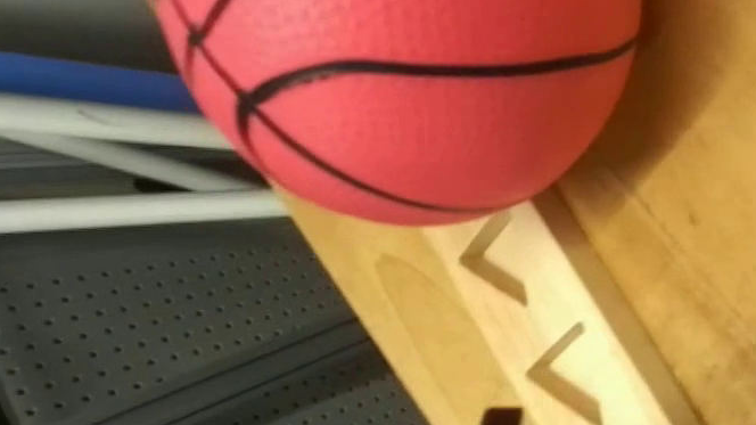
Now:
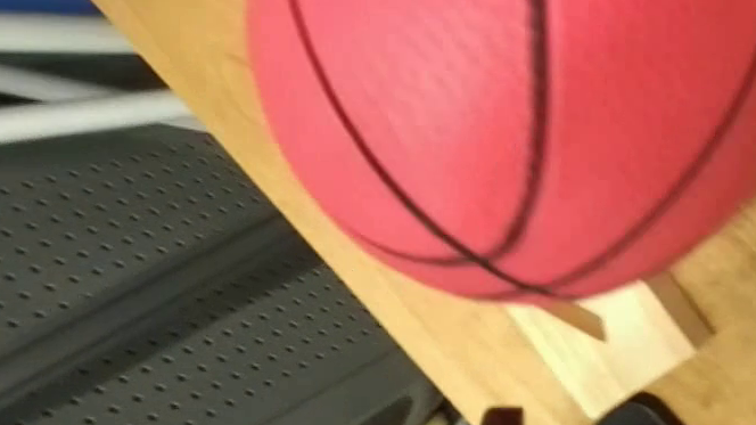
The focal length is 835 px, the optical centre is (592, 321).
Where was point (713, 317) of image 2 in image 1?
[707, 414]
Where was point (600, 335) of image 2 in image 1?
[597, 421]
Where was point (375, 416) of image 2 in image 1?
out of view
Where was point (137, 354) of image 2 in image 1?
out of view
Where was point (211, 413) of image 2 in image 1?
out of view
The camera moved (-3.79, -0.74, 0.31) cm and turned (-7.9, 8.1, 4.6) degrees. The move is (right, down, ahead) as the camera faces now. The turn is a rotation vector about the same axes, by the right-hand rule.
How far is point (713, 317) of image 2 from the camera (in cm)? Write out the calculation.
Same point in image 1: (707, 414)
Lens distortion: small
Corrected for the turn = (707, 414) rotated by (7.9, -8.1, -4.6) degrees = (590, 293)
Parallax in x = 590 - 713 = -123 px
Pixels from centre = 590 - 592 = -2 px
Depth = (focal length · move right - pixels from centre · move ahead) / parallax = (835 · (-3.79) - (-2) · 0.31) / (-123) = (-3164.65 - (-0.62)) / (-123) = -3164.03 / (-123) = 25.7 cm
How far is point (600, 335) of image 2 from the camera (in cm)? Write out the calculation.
Same point in image 1: (597, 421)
Lens distortion: small
Corrected for the turn = (597, 421) rotated by (7.9, -8.1, -4.6) degrees = (482, 310)
Parallax in x = 482 - 600 = -118 px
Pixels from centre = 482 - 592 = -110 px
Depth = (focal length · move right - pixels from centre · move ahead) / parallax = (835 · (-3.79) - (-110) · 0.31) / (-118) = (-3164.65 - (-34.1)) / (-118) = -3130.55 / (-118) = 26.5 cm
